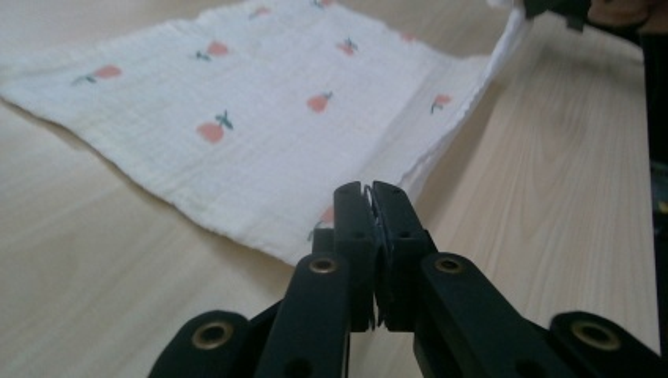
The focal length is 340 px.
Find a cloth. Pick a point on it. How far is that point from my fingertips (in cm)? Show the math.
Where the fingertips would meet: pixel (363, 211), depth ≈ 11.4 cm
Cloth: pixel (260, 118), depth ≈ 22.7 cm
Forward = object depth − fingertip depth = 22.7 − 11.4 = 11.3 cm
Right of the fingertips ≈ -5.8 cm
Down from the fingertips ≈ -5.4 cm
Total distance = √(forward² + right² + down²) = √(11.3² + (-5.8)² + (-5.4)²) = 13.8 cm
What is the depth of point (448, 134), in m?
0.248
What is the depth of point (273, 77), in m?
0.259
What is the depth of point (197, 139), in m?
0.206
